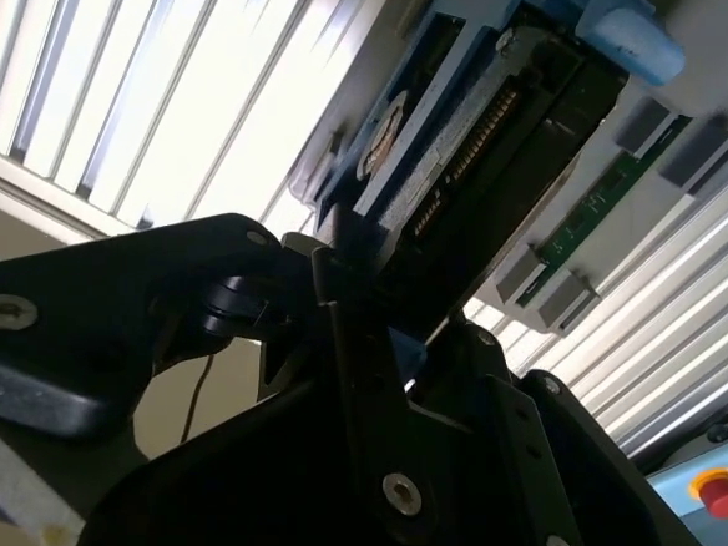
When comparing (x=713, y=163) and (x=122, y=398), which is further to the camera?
(x=713, y=163)

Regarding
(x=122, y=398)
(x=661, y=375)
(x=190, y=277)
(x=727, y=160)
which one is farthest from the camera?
(x=661, y=375)

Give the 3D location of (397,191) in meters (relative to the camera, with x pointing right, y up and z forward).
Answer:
(0.009, 0.023, 0.137)

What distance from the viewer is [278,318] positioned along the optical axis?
10.9cm

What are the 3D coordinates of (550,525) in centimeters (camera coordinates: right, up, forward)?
(2.6, -3.6, 6.9)

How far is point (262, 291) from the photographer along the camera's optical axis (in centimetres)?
10.5

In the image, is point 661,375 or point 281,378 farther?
point 661,375

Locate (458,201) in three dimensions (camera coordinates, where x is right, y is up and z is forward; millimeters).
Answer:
(21, 16, 108)

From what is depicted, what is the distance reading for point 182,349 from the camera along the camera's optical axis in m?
0.097

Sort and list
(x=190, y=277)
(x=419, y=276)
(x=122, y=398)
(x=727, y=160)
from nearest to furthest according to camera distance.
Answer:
(x=122, y=398) < (x=190, y=277) < (x=419, y=276) < (x=727, y=160)

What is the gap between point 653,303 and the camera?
1.105ft

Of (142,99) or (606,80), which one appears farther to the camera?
(142,99)

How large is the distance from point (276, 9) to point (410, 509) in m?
0.257

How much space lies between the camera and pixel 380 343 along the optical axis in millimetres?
91

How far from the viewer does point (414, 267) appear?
11.3 cm

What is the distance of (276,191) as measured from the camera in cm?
30.1

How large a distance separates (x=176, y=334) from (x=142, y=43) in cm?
22.7

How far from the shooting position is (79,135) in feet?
0.937

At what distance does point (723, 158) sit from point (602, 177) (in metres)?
0.060

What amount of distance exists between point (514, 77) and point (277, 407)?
78mm

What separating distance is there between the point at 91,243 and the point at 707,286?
372 mm

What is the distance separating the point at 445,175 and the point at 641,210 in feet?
0.790

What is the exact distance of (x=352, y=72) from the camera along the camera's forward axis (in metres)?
0.266
